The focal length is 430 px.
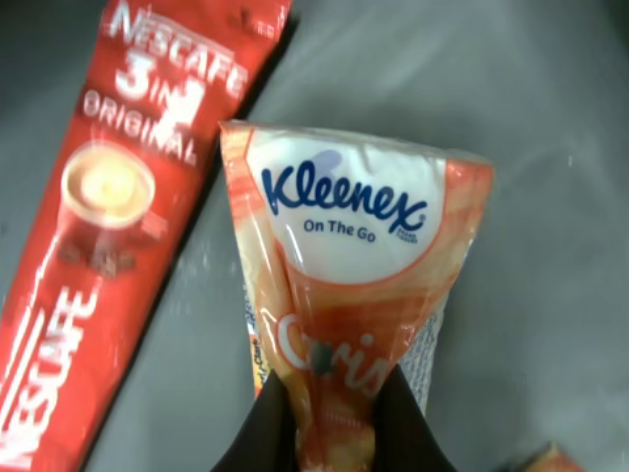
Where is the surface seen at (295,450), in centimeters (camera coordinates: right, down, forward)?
(-0.3, 3.6, 7.1)

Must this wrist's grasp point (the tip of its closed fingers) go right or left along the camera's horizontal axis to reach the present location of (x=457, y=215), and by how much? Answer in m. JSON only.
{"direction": "right", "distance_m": 0.022}

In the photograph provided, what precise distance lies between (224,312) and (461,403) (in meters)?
0.072

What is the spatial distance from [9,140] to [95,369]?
5.6cm

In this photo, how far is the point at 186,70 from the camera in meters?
0.089

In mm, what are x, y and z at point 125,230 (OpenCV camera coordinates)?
(-42, -1, 96)

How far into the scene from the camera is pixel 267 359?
81 mm

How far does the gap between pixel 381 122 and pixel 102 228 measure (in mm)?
68

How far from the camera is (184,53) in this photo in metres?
0.089

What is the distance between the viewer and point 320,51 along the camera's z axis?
0.098 metres

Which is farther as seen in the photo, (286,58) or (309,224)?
(286,58)

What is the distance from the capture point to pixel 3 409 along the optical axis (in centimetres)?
10.4

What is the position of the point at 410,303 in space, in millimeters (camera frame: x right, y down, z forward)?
(18, 12, 76)

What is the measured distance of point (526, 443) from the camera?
12.2cm

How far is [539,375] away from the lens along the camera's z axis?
118 millimetres

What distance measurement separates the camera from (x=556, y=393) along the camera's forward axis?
4.70 inches

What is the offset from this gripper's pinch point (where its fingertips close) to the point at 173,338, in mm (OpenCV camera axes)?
(-40, -7, 16)

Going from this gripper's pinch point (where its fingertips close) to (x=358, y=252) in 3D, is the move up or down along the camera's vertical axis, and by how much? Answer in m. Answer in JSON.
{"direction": "up", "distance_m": 0.031}

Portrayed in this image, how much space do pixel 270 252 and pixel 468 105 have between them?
6.2cm

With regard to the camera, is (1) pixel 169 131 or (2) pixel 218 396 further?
(2) pixel 218 396

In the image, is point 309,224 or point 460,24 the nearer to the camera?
point 309,224

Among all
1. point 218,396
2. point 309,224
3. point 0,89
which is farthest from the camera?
point 218,396

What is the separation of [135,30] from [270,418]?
0.260 ft

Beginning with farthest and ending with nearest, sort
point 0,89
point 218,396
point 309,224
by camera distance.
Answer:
point 218,396
point 0,89
point 309,224

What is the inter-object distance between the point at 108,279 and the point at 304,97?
6.2 centimetres

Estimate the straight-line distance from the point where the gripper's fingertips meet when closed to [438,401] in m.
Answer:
0.041

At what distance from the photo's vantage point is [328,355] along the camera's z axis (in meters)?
0.075
